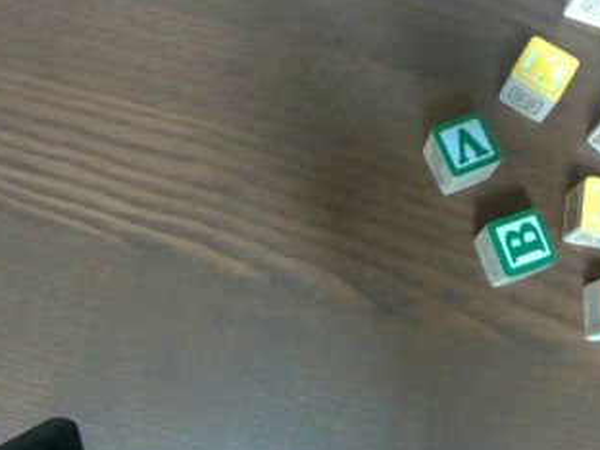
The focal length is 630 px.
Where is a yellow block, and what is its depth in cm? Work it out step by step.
Location: (545, 68)
Opposite edges: (521, 54), (568, 81)
Size in the image = √((568 − 521)² + (81 − 54)²) = 54 px
Physical size ≈ 3.0 cm
Depth = focal length × physical size / size in the image = 630 × 3.0 / 54 = 35.0 cm
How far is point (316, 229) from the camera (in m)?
0.345
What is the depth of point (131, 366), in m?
0.320
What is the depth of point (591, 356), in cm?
34.0
